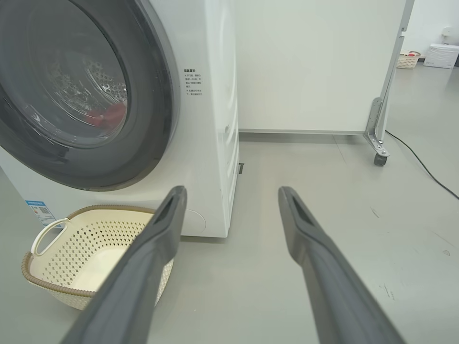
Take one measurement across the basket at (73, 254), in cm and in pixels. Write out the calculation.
Physical size ≈ 24.0 cm
Edges: (47, 290), (110, 205)
Size in pixels = √((110 - 47)² + (290 - 205)²) = 106 px
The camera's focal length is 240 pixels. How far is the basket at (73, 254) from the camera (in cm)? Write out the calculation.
Depth = focal length × physical size / size in pixels = 240 × 24.0 / 106 = 54.3 cm
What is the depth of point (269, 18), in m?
0.842
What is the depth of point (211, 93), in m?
0.428
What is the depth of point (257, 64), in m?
0.943
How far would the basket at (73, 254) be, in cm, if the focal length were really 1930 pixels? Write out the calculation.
Depth = focal length × physical size / size in pixels = 1930 × 24.0 / 106 = 437.0 cm
